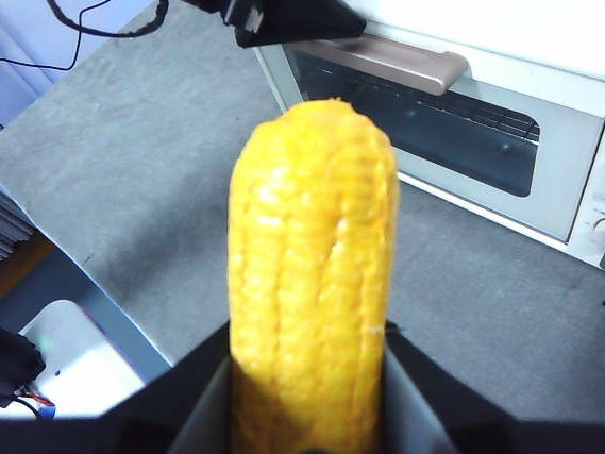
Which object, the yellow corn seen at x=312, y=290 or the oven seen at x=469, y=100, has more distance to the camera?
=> The oven.
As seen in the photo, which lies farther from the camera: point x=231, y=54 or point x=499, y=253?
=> Point x=231, y=54.
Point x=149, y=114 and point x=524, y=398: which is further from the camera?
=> Point x=149, y=114.
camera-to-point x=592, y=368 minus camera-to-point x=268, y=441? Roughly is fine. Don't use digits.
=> Twenty-five centimetres.
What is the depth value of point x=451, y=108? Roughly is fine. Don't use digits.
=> Thirty-four centimetres.
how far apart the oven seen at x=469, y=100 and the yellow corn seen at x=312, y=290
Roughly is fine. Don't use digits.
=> Twenty-seven centimetres.
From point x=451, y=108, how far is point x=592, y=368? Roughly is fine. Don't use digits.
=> Twenty-two centimetres.
